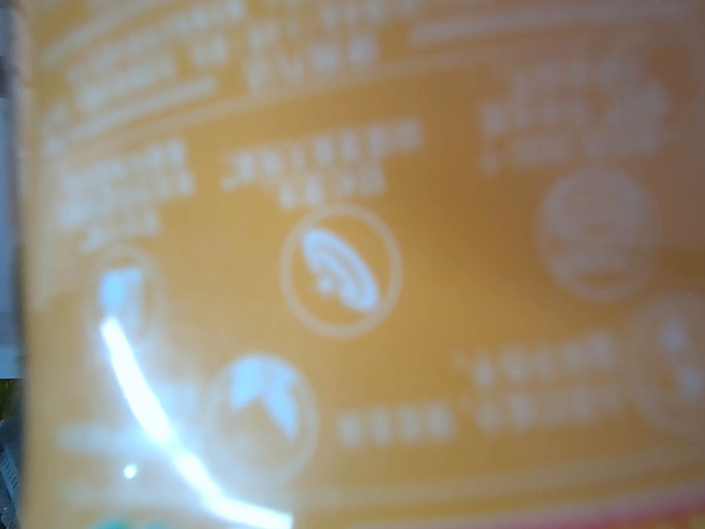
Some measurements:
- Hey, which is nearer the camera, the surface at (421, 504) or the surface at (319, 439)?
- The surface at (421, 504).
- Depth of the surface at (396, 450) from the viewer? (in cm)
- Around 7.4 centimetres.
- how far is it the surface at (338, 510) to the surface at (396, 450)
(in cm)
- Around 1.8 centimetres.
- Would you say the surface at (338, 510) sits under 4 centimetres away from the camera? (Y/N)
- N.
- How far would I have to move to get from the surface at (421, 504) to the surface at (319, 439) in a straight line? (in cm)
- Around 3.7 centimetres.
